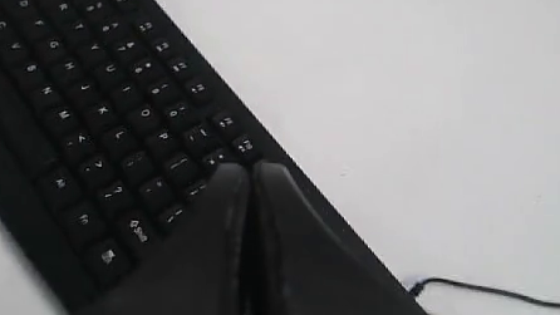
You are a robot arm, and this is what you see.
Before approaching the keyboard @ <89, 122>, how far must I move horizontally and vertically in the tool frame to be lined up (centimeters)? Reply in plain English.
The alignment correction needed for the keyboard @ <89, 122> in the gripper's own frame is 8.4 cm left and 7.5 cm down.
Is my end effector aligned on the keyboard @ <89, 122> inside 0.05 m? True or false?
false
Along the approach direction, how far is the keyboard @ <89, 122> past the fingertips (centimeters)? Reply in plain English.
To be level with the keyboard @ <89, 122>, the gripper must still advance 21.3 cm.
